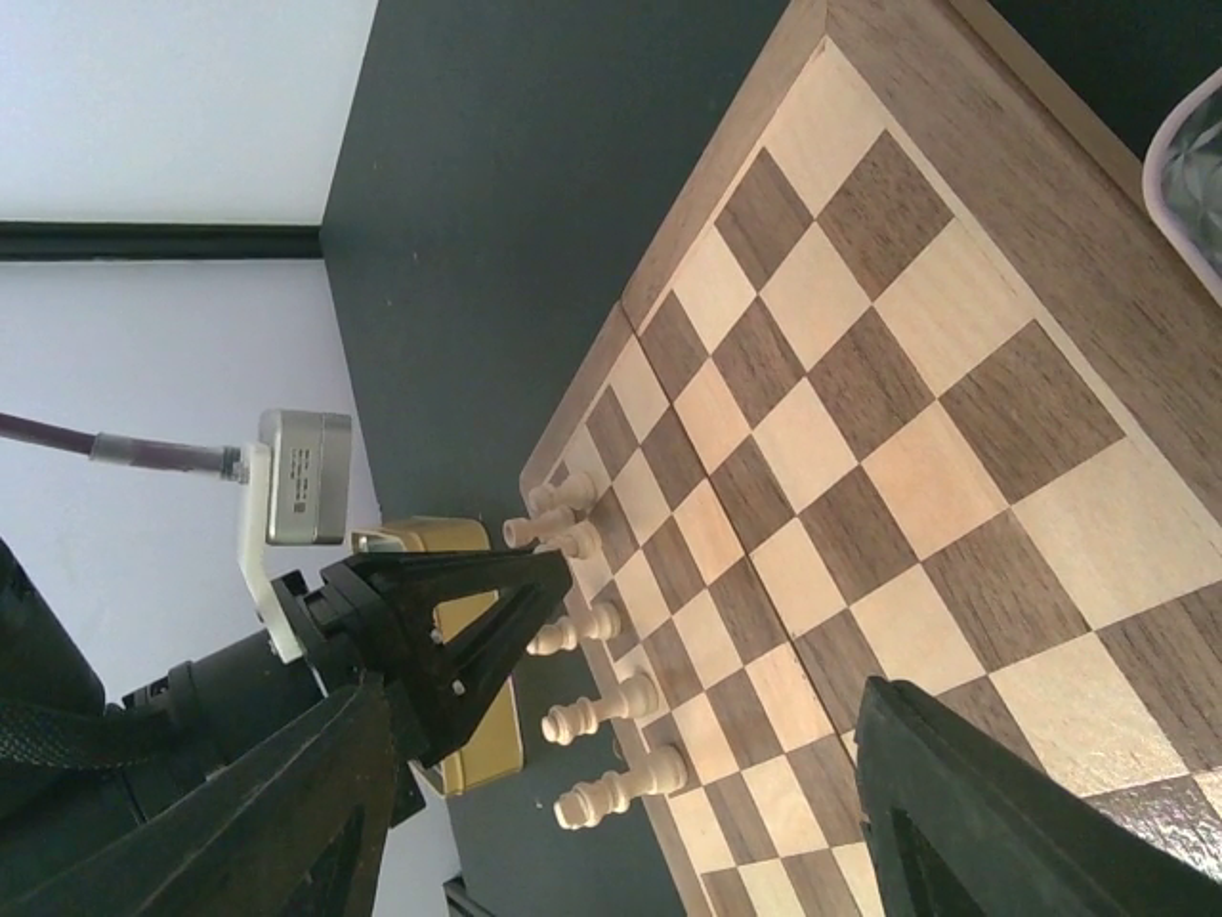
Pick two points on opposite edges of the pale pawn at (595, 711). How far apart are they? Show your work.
Physical size ≈ 5.0 cm
Opposite edges: (542, 731), (655, 689)
Apparent size = √((655 - 542)² + (731 - 689)²) = 121 px
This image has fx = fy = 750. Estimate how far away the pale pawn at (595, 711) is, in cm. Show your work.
Distance = focal length · physical size / apparent size = 750 · 5.0 / 121 = 31.0 cm
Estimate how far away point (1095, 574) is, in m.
0.155
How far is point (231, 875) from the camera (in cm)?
5.8
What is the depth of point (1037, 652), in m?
0.168
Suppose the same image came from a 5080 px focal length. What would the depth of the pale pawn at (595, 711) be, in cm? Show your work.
Distance = focal length · physical size / apparent size = 5080 · 5.0 / 121 = 209.9 cm
